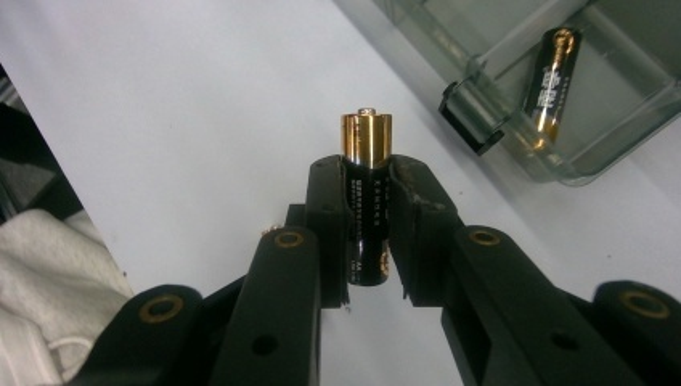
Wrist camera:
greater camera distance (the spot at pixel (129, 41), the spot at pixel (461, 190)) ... The spot at pixel (129, 41)
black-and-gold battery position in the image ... (367, 188)
